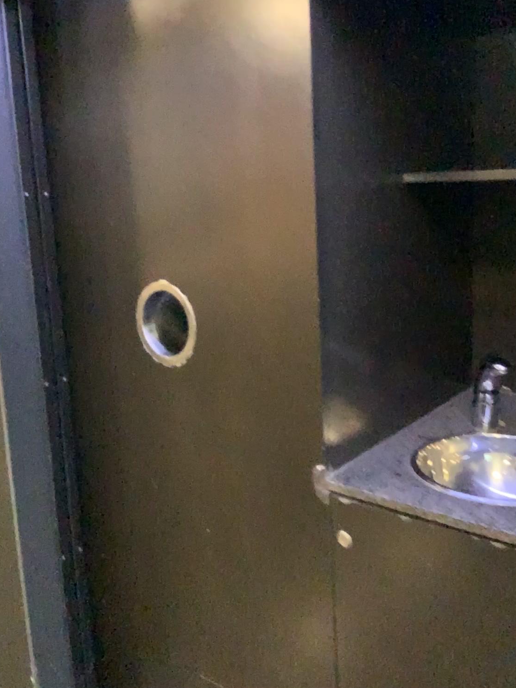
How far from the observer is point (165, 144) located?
1.49 meters

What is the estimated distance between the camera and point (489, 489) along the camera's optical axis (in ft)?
4.90

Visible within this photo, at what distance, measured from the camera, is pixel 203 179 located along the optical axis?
1.45 meters

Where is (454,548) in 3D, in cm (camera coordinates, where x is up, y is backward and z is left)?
(-34, -127, -33)

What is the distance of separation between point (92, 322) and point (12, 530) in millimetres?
519

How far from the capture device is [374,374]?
150 centimetres

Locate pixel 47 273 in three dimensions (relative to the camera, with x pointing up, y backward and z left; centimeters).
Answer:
(17, -177, 50)

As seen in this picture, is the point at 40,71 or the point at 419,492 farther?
the point at 40,71

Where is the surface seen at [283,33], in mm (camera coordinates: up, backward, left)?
(536, -1254, -45)

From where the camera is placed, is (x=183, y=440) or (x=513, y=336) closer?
(x=183, y=440)

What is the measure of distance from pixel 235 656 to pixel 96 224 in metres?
1.01

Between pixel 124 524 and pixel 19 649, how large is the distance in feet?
1.31

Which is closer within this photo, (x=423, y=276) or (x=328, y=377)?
(x=328, y=377)

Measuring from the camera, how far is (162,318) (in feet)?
5.48

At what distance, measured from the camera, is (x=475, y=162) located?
173 cm

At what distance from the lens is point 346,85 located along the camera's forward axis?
51.5 inches

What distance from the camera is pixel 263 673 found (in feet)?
5.38

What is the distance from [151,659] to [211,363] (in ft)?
2.71

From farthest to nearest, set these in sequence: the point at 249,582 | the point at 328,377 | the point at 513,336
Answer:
the point at 513,336 → the point at 249,582 → the point at 328,377

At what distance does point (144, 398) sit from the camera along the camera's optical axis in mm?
1701

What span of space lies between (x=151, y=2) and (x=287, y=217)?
0.52 m

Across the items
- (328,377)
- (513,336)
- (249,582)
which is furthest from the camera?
(513,336)

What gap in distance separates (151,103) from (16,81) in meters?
0.33
